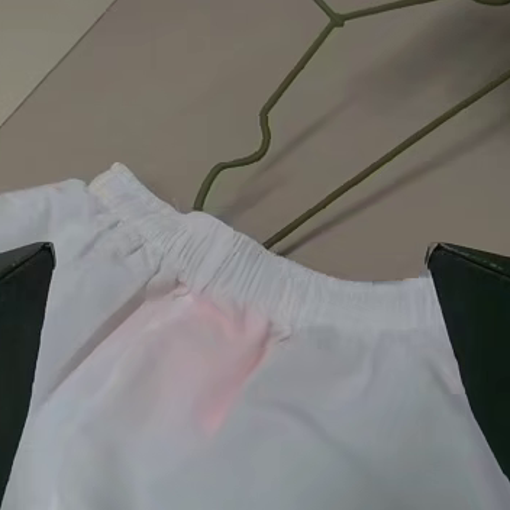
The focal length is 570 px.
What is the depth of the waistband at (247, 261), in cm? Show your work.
Real size: about 17.8 cm
Edge pixels: (108, 211), (435, 328)
Size in the image = sqrt((435 - 108)^2 + (328 - 211)^2) = 347 px
Distance = focal length * real size / size in the image = 570 * 17.8 / 347 = 29.2 cm
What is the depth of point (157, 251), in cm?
29.2
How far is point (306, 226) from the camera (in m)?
0.301
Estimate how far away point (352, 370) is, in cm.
22.6
